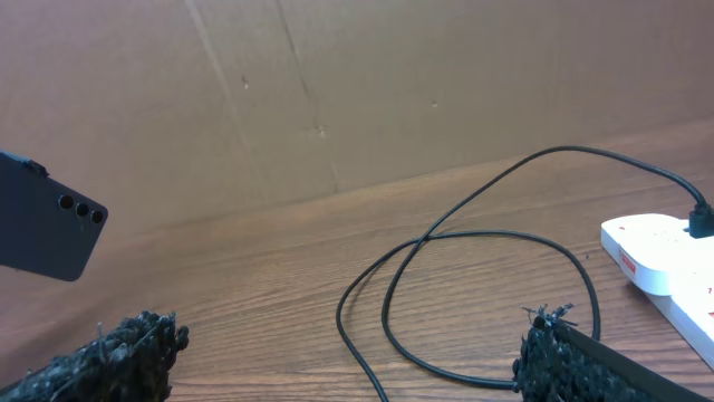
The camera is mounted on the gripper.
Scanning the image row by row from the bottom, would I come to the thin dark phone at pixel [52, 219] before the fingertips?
No
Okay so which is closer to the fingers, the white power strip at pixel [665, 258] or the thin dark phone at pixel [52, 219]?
The white power strip
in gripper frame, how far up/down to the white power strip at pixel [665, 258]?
Down by 3.0 inches
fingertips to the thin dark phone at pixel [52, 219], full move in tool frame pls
Left by 10.1 inches / down by 2.8 inches / forward by 7.7 inches
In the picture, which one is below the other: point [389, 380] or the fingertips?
Point [389, 380]
